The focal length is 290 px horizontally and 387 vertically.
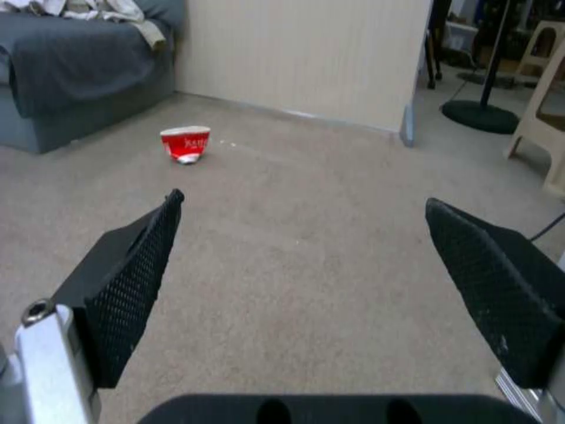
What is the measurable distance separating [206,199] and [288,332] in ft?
1.36

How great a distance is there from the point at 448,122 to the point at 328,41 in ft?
2.65

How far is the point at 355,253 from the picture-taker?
27.15 inches

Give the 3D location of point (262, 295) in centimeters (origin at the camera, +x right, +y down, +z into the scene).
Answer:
(-4.0, 12.2, 56.8)

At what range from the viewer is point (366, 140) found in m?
1.24

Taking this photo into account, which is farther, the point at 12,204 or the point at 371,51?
the point at 371,51

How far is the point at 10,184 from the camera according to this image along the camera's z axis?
2.542ft

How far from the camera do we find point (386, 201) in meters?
0.88

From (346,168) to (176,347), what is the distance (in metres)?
0.74

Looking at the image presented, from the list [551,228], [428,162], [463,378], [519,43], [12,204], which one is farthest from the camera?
[519,43]

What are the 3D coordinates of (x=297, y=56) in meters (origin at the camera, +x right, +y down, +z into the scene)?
(0.066, -0.537, 1.301)

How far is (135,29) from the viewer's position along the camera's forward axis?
113.7 cm

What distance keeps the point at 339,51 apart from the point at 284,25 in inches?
10.28

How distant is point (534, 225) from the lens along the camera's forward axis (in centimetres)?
87.5

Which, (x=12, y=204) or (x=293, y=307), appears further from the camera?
(x=12, y=204)

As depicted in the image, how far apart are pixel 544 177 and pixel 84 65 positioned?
176.6cm

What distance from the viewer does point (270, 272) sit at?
616 mm

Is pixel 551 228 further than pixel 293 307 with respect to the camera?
Yes

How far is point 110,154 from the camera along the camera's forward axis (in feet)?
3.11

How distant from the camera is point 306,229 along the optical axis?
74.4 cm

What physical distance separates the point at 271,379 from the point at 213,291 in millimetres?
188

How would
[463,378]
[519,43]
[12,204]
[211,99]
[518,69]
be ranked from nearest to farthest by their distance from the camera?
[463,378]
[12,204]
[211,99]
[518,69]
[519,43]

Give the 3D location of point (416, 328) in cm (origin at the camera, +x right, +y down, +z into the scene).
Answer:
(25.5, 16.5, 54.4)
